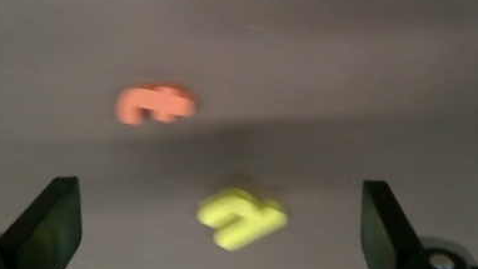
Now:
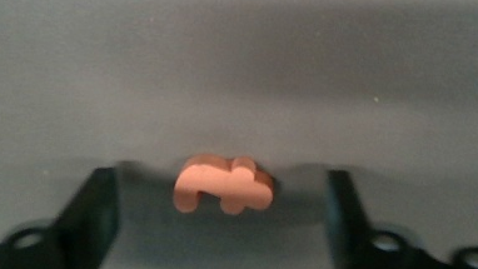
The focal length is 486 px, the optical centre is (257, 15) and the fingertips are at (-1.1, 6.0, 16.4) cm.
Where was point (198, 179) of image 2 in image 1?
[136, 100]
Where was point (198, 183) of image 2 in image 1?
[136, 102]
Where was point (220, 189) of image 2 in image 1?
[154, 105]
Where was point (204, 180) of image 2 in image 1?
[141, 100]
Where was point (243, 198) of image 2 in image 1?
[173, 109]
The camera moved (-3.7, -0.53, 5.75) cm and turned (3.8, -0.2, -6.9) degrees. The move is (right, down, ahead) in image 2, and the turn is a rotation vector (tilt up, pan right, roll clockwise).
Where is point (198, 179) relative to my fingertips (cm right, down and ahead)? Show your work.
Match in image 1: (136, 100)
Lens distortion: small
Corrected for the turn = (136, 100) rotated by (-3.8, 0.2, 6.9) degrees = (125, 118)
Parallax in x = 125 - 198 = -73 px
Pixels from centre = 125 - 257 = -132 px
Depth = (focal length * move right - pixels from centre * move ahead) / parallax = (486 * (-3.7) - (-132) * 5.75) / (-73) = (-1798.2 - (-759)) / (-73) = -1039.2 / (-73) = 14.2 cm
Right of the camera = (x - centre x) * depth / focal length = (198 - 257) * 14.2 / 486 = -1.7 cm
Down from the camera = (y - centre y) * depth / focal length = (179 - 15) * 14.2 / 486 = 4.8 cm
From the fingertips = (right, down, depth) - fingertips = (-1.7, 4.8, 14.2) - (-1.1, 6.0, 16.4) = (-0.6, -1.2, -2.2) cm
Between the fingers? maybe
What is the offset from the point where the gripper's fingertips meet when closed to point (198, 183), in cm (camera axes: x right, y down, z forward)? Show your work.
Match in image 1: (136, 102)
Lens distortion: small
Corrected for the turn = (136, 102) rotated by (-3.8, 0.2, 6.9) degrees = (125, 120)
Parallax in x = 125 - 198 = -73 px
Pixels from centre = 125 - 257 = -132 px
Depth = (focal length * move right - pixels from centre * move ahead) / parallax = (486 * (-3.7) - (-132) * 5.75) / (-73) = (-1798.2 - (-759)) / (-73) = -1039.2 / (-73) = 14.2 cm
Right of the camera = (x - centre x) * depth / focal length = (198 - 257) * 14.2 / 486 = -1.7 cm
Down from the camera = (y - centre y) * depth / focal length = (183 - 15) * 14.2 / 486 = 4.9 cm
From the fingertips = (right, down, depth) - fingertips = (-1.7, 4.9, 14.2) - (-1.1, 6.0, 16.4) = (-0.6, -1.1, -2.2) cm
Between the fingers? maybe
